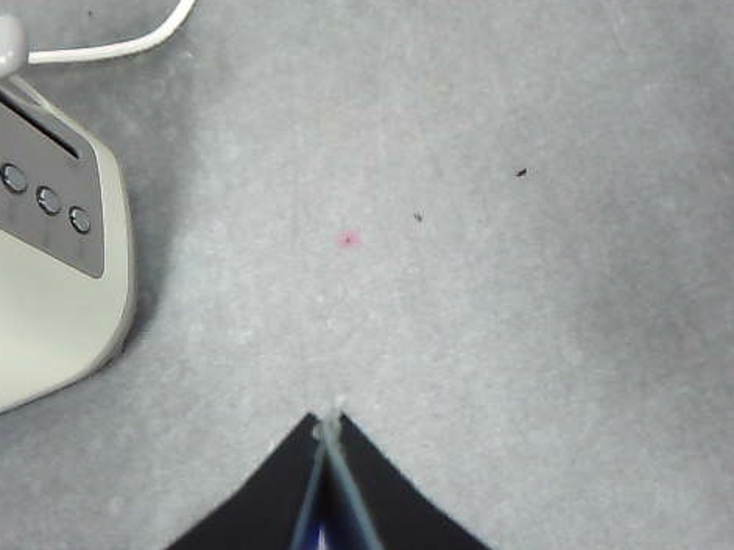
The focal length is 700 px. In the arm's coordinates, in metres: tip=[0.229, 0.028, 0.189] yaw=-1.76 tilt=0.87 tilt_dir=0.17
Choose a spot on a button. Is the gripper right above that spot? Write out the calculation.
Button: pixel (11, 176)
Spot straight below the gripper: (500, 524)
Offset right in the picture ~ -0.172 m
Offset up in the picture ~ 0.133 m
Picture right, in the arm's axes = (cos(yaw), sin(yaw)) = (cos(-1.76), sin(-1.76)) = (-0.188, -0.982)
Picture up, in the arm's axes = (-sin(yaw), cos(yaw)) = (0.982, -0.188)
Move = offset right * picture right + offset up * picture up = -0.172 * (-0.188, -0.982) + 0.133 * (0.982, -0.188) = (0.163, 0.144) m
New position = tip + move = (0.229, 0.028) + (0.163, 0.144) = (0.392, 0.172) m
Length of the move = sqrt(0.163**2 + 0.144**2) = 0.217 m
Lined up (within 0.02 m)? 0.217 >= 0.02, so no
